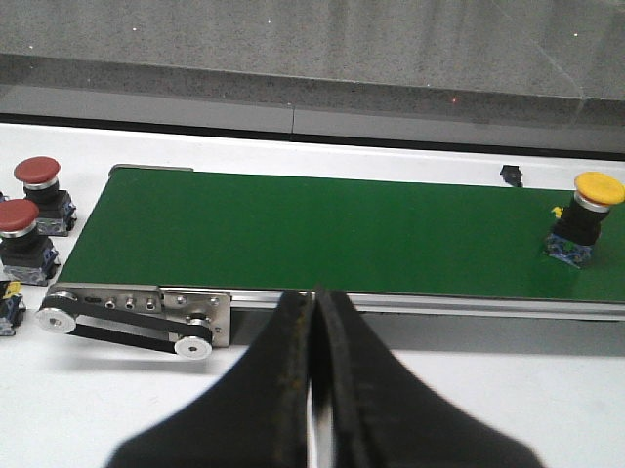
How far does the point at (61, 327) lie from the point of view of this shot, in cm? It's about 34.0 cm away.
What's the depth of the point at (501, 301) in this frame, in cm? Maybe 37.7 cm.
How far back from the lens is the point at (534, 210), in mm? Estimated at 466 mm.
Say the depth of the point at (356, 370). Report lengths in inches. 3.1 in from the camera.
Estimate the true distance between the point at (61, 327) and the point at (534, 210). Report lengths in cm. 42.0 cm
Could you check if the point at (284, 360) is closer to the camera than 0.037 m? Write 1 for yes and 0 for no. 0
